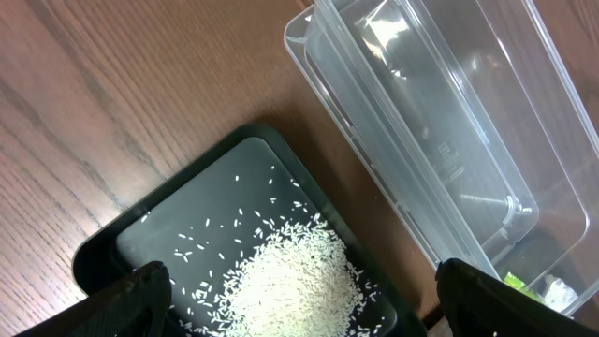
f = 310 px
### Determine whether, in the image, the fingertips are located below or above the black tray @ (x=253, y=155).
The fingertips appear below the black tray @ (x=253, y=155) in the image.

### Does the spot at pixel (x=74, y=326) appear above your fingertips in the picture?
No.

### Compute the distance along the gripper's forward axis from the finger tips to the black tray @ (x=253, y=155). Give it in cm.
18.4 centimeters or so.

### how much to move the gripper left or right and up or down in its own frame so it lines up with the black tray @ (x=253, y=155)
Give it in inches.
You'd move 1.7 inches left and 1.5 inches down.

